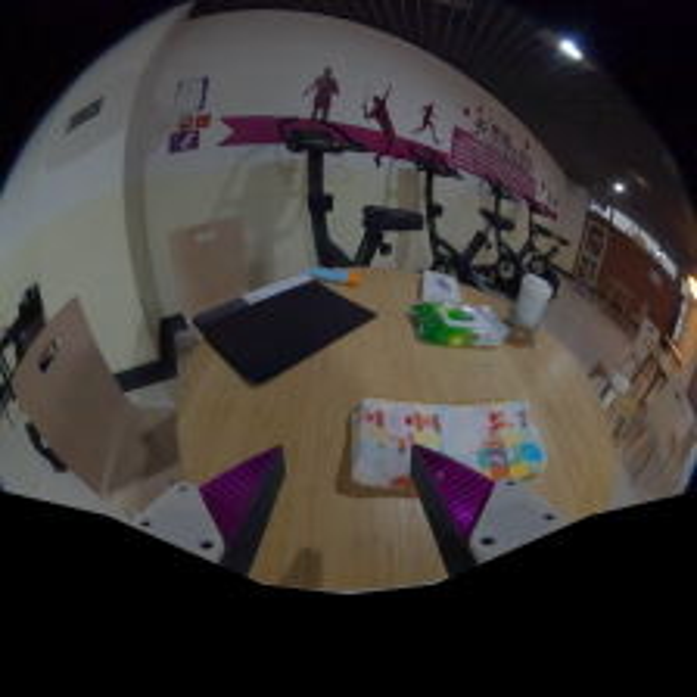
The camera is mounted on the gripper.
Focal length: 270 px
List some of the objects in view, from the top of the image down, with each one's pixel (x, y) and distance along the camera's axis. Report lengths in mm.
1. black exercise bike: [322, 141], 1201 mm
2. black exercise bike: [446, 256], 2049 mm
3. wooden chair: [206, 259], 1101 mm
4. black exercise bike: [536, 262], 3472 mm
5. black exercise bike: [508, 269], 2817 mm
6. white cup: [533, 294], 538 mm
7. green wet wipes pack: [440, 322], 544 mm
8. black folder: [269, 337], 484 mm
9. colorful folded cloth: [499, 440], 330 mm

